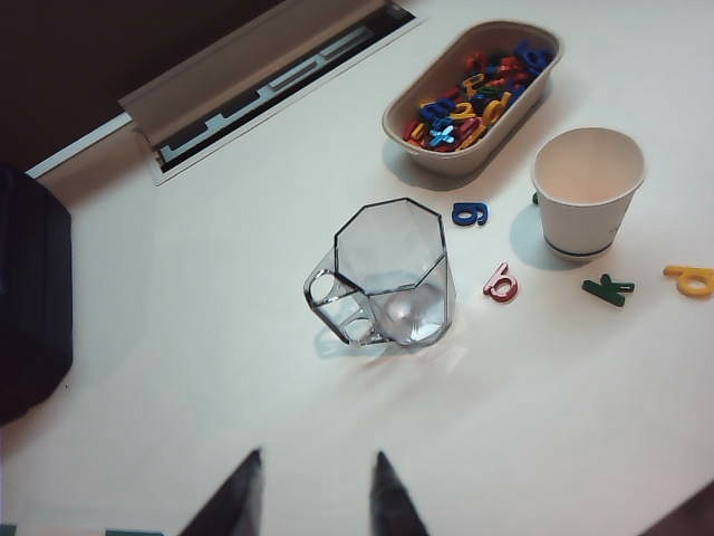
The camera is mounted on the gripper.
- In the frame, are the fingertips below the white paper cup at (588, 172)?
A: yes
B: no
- A
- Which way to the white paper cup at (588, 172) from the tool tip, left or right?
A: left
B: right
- B
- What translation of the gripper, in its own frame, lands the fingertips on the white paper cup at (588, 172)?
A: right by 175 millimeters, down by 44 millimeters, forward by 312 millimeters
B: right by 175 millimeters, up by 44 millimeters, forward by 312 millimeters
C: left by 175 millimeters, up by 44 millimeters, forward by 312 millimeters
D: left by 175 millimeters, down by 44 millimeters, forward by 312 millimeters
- A
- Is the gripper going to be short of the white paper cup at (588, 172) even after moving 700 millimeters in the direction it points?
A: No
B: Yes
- A
